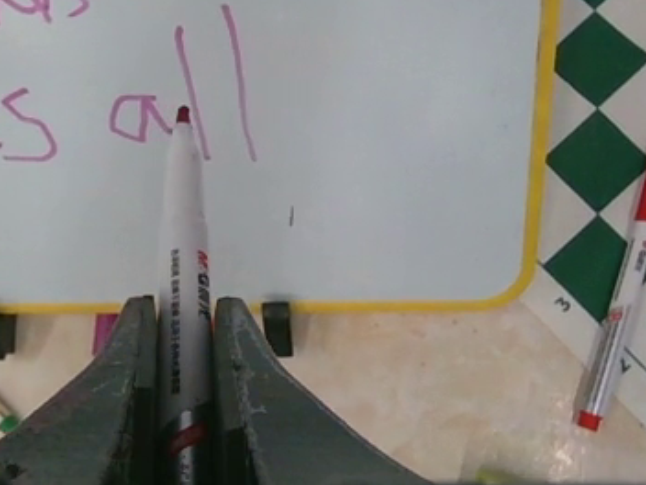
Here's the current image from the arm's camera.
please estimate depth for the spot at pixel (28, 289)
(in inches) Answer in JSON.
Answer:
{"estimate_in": 15.2}
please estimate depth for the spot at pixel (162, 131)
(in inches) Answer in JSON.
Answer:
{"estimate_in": 12.9}
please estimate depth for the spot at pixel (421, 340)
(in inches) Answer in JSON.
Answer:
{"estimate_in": 15.9}
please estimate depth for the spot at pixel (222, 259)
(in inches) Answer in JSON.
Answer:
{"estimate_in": 14.5}
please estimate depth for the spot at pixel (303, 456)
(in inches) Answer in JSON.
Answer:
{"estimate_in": 3.0}
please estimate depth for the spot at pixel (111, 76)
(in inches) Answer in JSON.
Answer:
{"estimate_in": 12.3}
